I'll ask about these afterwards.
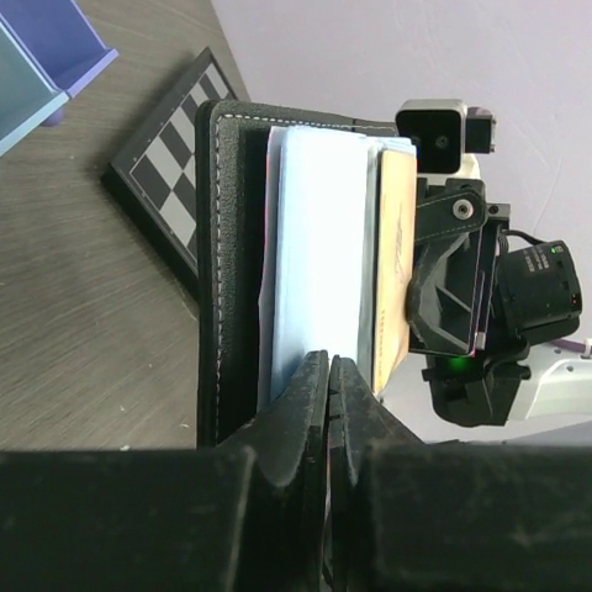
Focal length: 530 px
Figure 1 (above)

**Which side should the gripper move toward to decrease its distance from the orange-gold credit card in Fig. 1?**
right

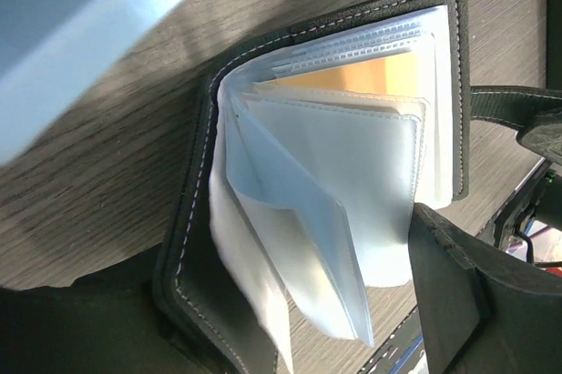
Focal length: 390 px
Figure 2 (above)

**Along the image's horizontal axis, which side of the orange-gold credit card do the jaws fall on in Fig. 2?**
left

